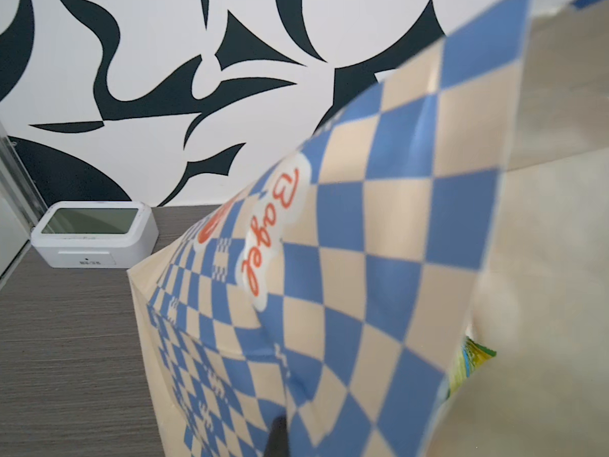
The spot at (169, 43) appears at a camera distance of 437 millimeters.
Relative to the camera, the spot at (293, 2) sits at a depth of 428 millimeters.
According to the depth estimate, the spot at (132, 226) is 424 millimeters from the camera.
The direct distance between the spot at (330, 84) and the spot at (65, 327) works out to 439 millimeters.
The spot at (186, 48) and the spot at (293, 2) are 145 millimeters apart.
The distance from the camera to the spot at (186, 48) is 443 millimeters.
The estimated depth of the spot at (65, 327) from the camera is 366 millimeters.
